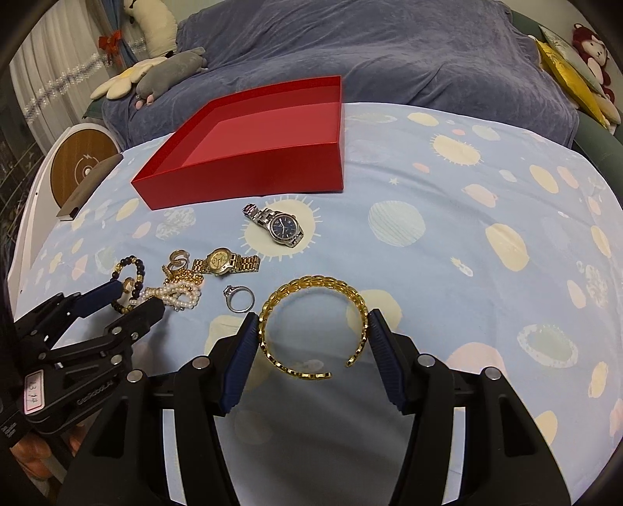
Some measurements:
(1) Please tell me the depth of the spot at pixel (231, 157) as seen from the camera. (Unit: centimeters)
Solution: 18.6 centimeters
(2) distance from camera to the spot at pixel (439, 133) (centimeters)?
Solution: 25.9 centimeters
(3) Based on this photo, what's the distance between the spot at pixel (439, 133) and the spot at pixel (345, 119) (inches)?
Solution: 5.1 inches
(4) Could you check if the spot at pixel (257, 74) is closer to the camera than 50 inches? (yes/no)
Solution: yes
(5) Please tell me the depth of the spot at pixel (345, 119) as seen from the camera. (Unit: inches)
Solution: 11.7 inches
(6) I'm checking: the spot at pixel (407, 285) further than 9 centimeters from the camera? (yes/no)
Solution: yes
